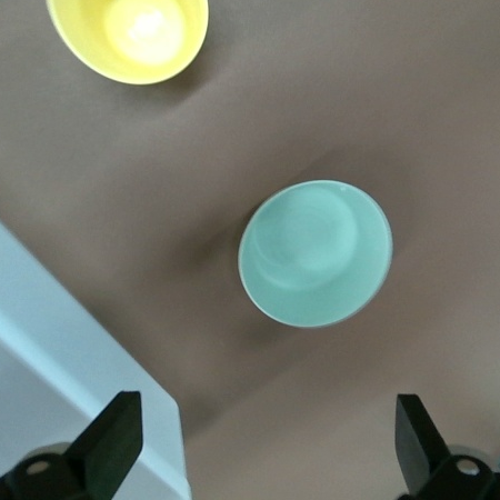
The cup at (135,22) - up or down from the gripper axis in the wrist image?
Up.
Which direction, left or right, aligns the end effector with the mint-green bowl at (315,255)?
My answer: right.
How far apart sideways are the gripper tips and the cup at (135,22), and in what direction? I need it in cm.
It's 9.7 cm left.
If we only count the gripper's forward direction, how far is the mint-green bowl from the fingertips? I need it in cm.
20.8 cm in the pointing direction.
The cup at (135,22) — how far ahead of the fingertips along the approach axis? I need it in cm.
13.4 cm.
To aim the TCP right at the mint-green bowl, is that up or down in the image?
Camera frame says up.
